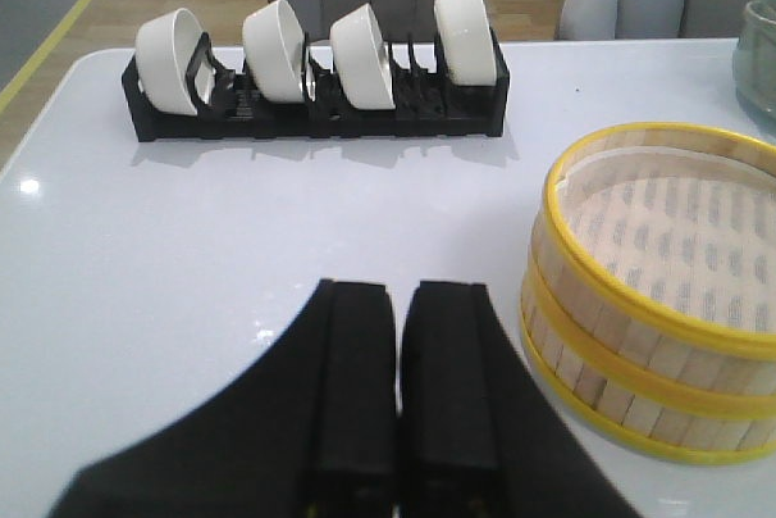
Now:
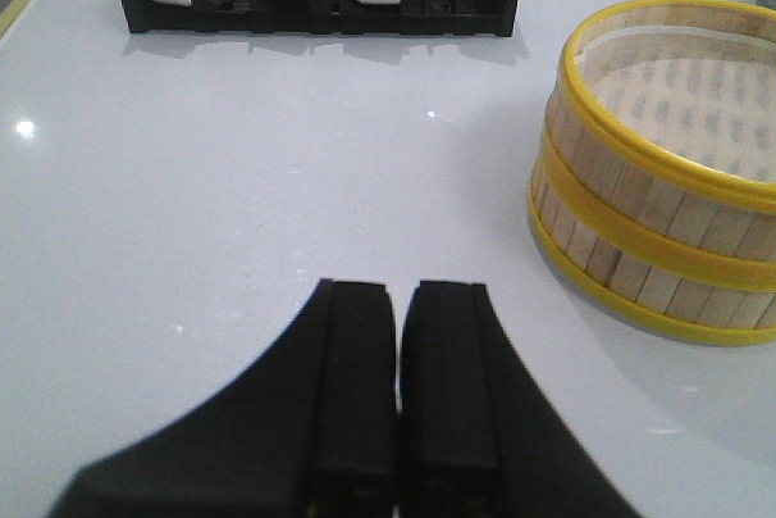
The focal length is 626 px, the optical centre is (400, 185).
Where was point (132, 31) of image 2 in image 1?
[140, 140]
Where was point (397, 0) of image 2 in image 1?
[392, 106]
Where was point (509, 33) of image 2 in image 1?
[499, 134]
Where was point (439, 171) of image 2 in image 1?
hidden
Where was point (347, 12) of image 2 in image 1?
[345, 117]
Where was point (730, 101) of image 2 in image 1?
[706, 225]
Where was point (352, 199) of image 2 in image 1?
hidden
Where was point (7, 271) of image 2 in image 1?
[21, 400]
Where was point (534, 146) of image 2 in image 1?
[524, 253]
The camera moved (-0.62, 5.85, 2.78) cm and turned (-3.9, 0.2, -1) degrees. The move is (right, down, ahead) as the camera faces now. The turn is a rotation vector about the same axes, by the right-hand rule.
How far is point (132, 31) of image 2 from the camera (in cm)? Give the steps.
Match in image 1: (140, 140)
Lens distortion: small
Corrected for the turn = (140, 140) rotated by (3.9, -0.2, 1) degrees = (137, 92)
Disparity in y = 92 − 31 = 61 px
Pixels from centre = 92 − 185 = -93 px
Depth = (focal length × move down − pixels from centre × move ahead) / disparity = (626 × 5.85 − (-93) × 2.78) / 61 = (3662.1 − (-258.54)) / 61 = 3920.64 / 61 = 64.3 cm
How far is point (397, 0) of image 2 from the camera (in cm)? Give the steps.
Match in image 1: (392, 106)
Lens distortion: small
Corrected for the turn = (392, 106) rotated by (3.9, -0.2, 1) degrees = (391, 62)
Disparity in y = 62 − 0 = 62 px
Pixels from centre = 62 − 185 = -123 px
Depth = (focal length × move down − pixels from centre × move ahead) / disparity = (626 × 5.85 − (-123) × 2.78) / 62 = (3662.1 − (-341.94)) / 62 = 4004.04 / 62 = 64.6 cm
